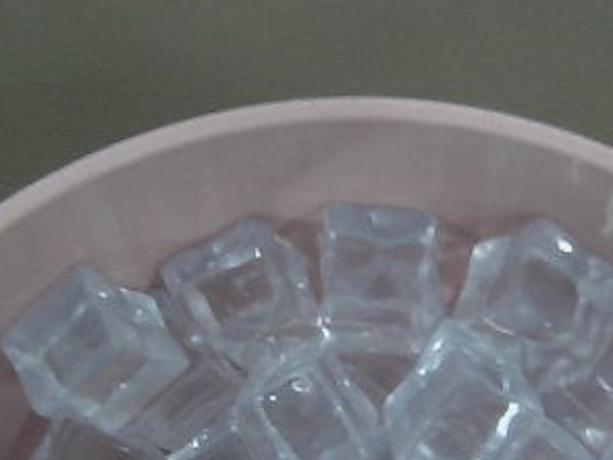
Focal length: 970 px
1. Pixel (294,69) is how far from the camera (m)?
Roughly 0.259 m.
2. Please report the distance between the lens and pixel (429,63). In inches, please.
Looks like 10.2 in.
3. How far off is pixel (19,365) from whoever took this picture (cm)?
Depth: 17.9 cm.
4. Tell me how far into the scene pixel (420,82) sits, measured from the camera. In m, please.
Roughly 0.258 m.
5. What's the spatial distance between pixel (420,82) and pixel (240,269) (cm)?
Somewhere around 9.1 cm.
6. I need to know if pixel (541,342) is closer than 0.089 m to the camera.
nope
